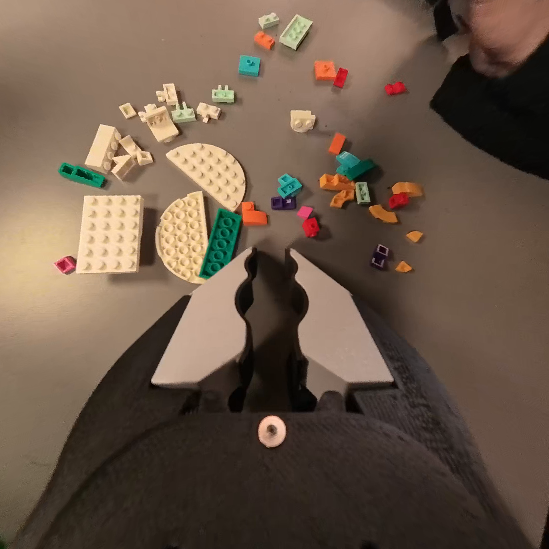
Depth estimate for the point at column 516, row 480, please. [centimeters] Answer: around 13.7 cm
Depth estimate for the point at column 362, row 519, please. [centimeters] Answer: around 3.9 cm
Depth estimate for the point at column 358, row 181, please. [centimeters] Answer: around 17.5 cm
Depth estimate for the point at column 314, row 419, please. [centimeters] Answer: around 5.2 cm
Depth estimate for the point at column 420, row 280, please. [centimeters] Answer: around 16.1 cm
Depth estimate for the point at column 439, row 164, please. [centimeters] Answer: around 18.4 cm
